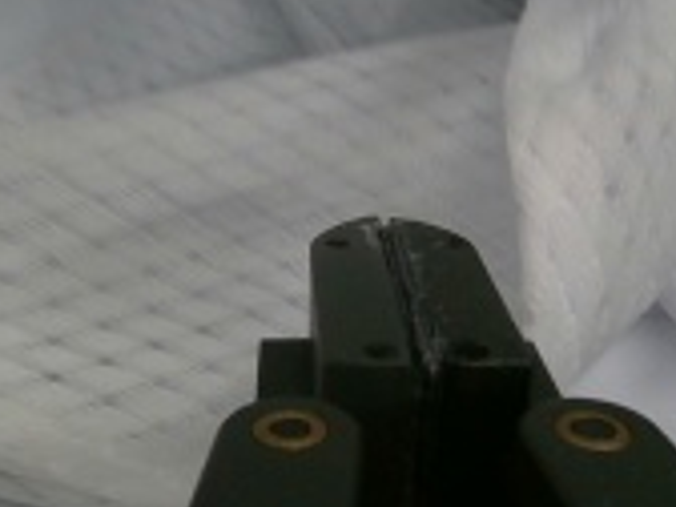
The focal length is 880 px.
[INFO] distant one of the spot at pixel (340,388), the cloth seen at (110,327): the cloth seen at (110,327)
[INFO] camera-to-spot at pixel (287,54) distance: 17.8 cm
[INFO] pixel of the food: food not found
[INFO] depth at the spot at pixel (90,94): 15.6 cm
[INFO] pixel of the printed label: printed label not found
